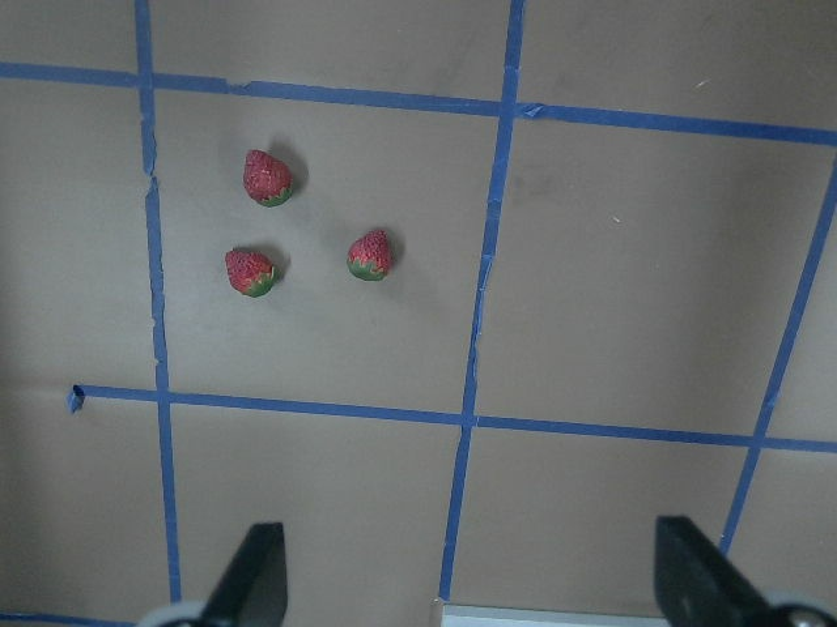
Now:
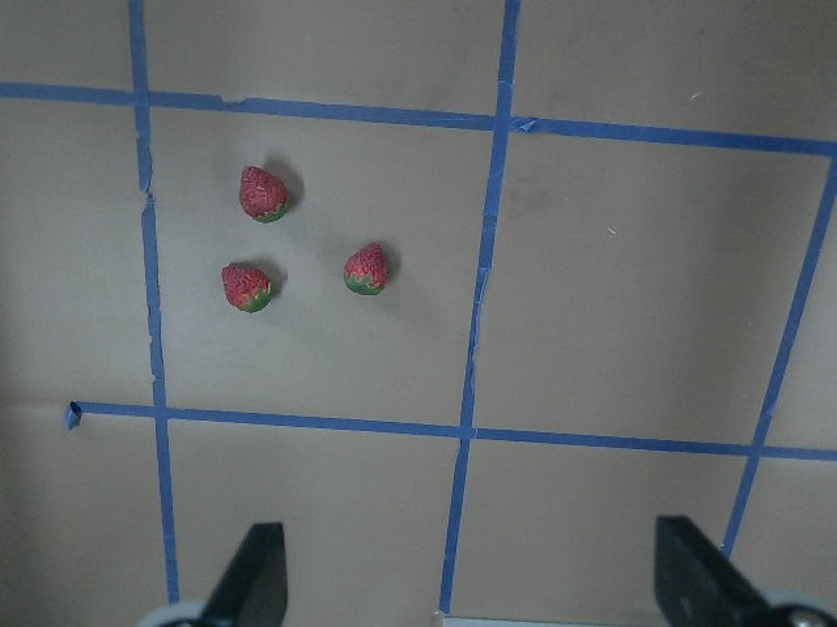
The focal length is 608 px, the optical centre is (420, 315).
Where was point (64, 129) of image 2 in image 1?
[69, 111]
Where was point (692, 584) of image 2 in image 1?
on the gripper
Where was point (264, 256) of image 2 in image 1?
[268, 241]
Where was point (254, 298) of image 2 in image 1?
[257, 283]
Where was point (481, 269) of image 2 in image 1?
[485, 256]
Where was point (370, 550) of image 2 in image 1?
[371, 537]
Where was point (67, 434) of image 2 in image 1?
[70, 417]
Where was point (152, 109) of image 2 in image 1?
[156, 91]
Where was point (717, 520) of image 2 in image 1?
[717, 511]
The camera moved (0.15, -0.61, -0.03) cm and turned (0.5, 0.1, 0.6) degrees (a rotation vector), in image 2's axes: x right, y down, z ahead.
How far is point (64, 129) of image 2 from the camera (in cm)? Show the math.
In image 1: (69, 111)
Lens distortion: small
Corrected for the turn = (69, 111) rotated by (-0.5, -0.1, -0.6) degrees = (67, 120)
Parallax in y = 120 - 129 = -9 px, too small to triangulate
Estimated depth: about 41.1 cm
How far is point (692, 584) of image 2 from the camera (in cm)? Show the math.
In image 1: it moves with the camera, so can't triangulate
Estimated depth: about 12.6 cm
